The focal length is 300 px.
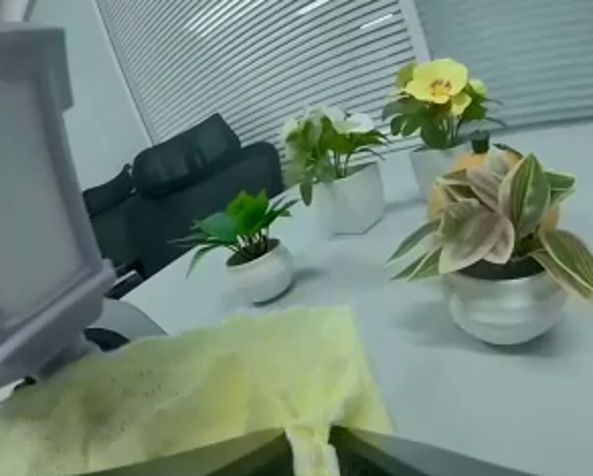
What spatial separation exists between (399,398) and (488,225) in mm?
88

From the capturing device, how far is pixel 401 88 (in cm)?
30.4

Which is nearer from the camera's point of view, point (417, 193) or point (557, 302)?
point (557, 302)

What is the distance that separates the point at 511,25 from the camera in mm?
509

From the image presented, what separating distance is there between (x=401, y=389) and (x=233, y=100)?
1018 mm

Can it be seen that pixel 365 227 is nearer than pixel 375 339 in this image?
No

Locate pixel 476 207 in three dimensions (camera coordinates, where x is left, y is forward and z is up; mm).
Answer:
(-76, 118, 14)

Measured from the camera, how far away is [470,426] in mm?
98

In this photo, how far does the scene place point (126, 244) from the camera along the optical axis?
125.5cm

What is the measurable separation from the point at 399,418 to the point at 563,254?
0.10 m

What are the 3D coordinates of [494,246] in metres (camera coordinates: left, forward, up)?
(-0.075, 0.103, -0.002)

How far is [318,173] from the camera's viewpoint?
307 mm

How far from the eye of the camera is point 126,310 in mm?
151

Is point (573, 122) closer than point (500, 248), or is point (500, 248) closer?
point (500, 248)

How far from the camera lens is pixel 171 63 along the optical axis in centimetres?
102.9

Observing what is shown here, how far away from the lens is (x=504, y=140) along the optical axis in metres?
0.55

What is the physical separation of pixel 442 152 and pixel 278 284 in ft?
0.68
